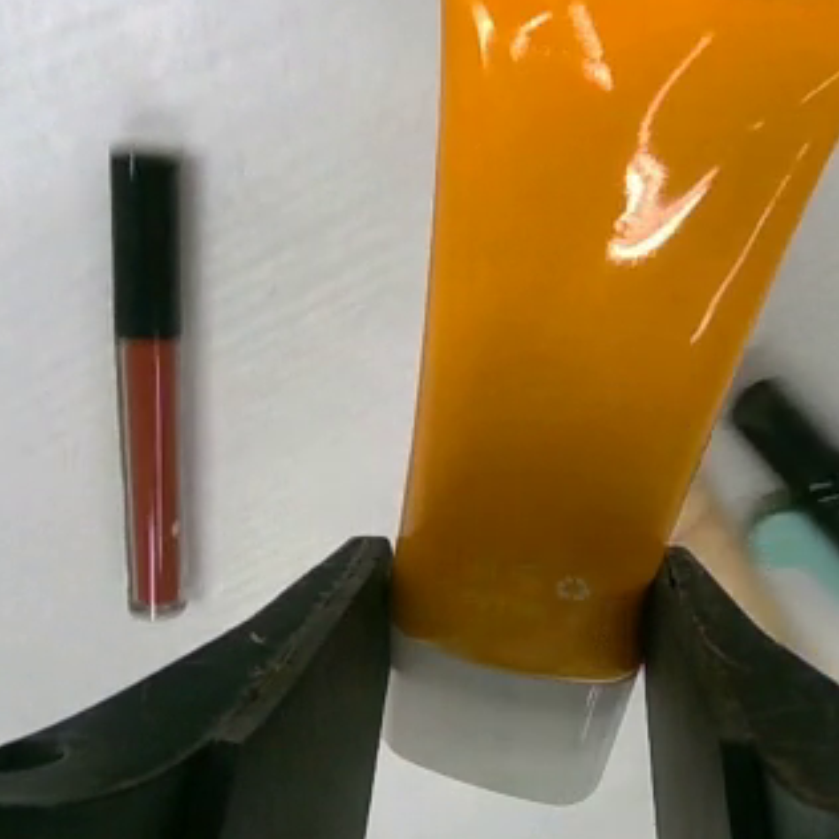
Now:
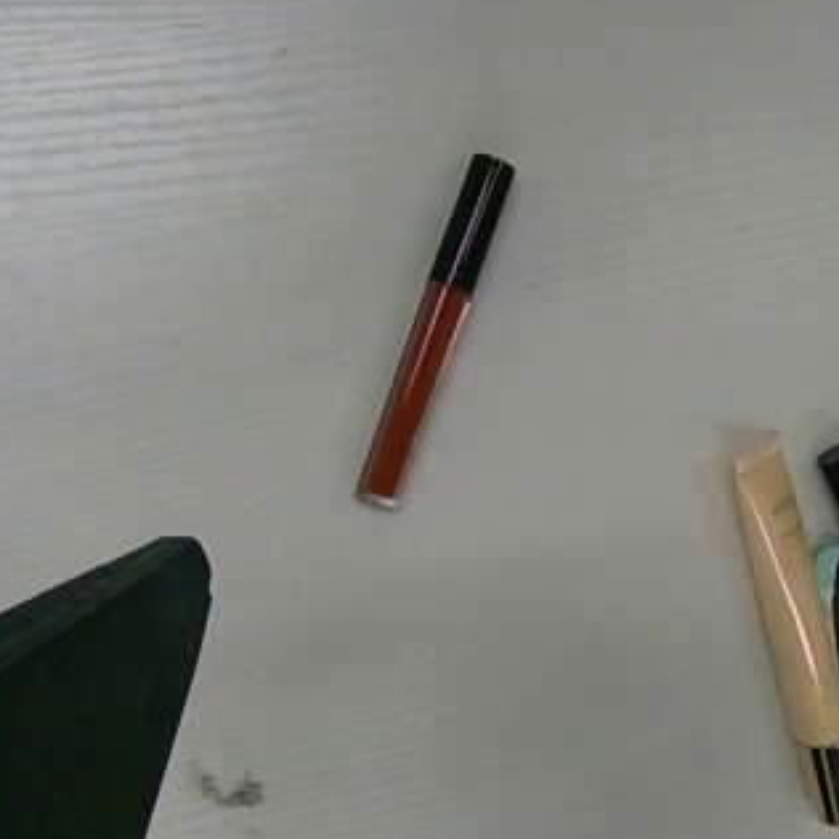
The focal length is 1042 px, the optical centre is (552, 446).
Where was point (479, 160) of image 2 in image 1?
[116, 168]
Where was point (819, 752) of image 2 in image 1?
hidden
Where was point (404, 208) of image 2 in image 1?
[60, 249]
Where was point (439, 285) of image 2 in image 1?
[126, 348]
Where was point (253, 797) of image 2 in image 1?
out of view
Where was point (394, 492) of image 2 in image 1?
[173, 597]
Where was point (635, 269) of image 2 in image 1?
[398, 234]
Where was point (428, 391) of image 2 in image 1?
[167, 476]
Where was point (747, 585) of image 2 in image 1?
hidden
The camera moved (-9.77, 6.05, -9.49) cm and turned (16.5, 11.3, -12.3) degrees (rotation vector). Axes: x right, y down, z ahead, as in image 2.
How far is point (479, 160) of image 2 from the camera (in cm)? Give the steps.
Match in image 1: (116, 168)
Lens distortion: small
Without the rotation = (116, 168) rotated by (-16.5, -11.3, 12.3) degrees = (-77, 348)
Disparity in x = -77 − 479 = -556 px
Pixels from centre = -77 − 552 = -629 px
Depth = (focal length × move right − pixels from centre × move ahead) / disparity = (1042 × (-9.77) − (-629) × (-9.49)) / (-556) = (-10180.34 − 5969.21) / (-556) = -16149.55 / (-556) = 29.0 cm
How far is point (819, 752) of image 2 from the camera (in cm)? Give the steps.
Match in image 1: hidden, so can't triangulate
Estimated depth ≈ 32.8 cm
